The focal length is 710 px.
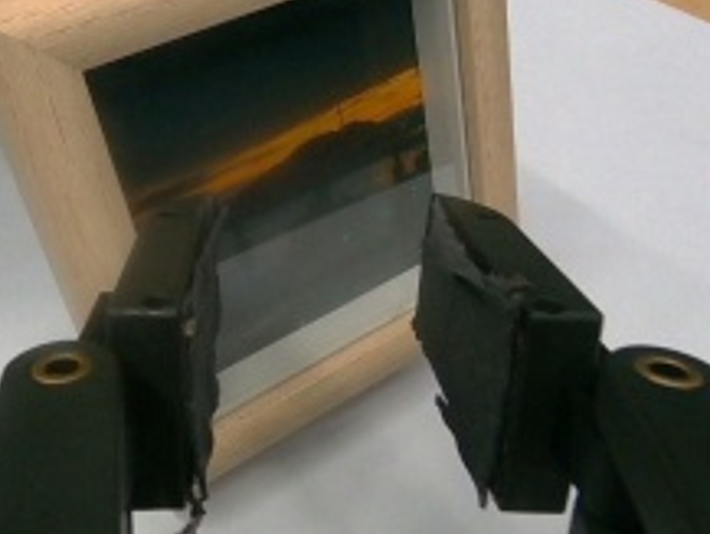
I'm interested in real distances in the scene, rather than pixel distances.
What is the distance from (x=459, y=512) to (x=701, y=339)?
0.095 meters

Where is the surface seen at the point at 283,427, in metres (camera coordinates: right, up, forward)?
(-0.018, -0.039, 0.177)

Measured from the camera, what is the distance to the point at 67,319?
0.689ft

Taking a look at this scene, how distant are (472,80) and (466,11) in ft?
0.055

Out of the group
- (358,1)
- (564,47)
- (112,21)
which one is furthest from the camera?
(564,47)

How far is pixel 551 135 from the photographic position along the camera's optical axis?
28.3 cm

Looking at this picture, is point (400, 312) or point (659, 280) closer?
point (400, 312)

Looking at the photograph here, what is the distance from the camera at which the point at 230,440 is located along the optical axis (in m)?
0.170

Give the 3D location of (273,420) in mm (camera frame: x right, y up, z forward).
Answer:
(-21, -37, 175)

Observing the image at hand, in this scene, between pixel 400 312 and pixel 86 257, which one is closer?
pixel 86 257

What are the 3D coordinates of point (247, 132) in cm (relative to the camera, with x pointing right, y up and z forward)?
(-2.3, 2.9, 15.0)

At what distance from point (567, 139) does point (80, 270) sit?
0.208 metres

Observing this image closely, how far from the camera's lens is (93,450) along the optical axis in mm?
59

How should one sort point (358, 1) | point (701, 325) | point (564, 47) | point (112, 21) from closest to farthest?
point (112, 21), point (358, 1), point (701, 325), point (564, 47)

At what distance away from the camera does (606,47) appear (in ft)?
1.066

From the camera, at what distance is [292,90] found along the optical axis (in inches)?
6.00

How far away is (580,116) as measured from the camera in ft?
0.959

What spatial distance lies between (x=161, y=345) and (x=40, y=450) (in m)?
0.018

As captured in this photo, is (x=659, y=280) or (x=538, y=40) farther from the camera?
(x=538, y=40)

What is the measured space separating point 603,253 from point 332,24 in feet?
0.448

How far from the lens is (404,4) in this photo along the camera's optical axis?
0.524 feet

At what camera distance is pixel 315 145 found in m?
0.162

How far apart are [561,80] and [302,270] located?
0.185m
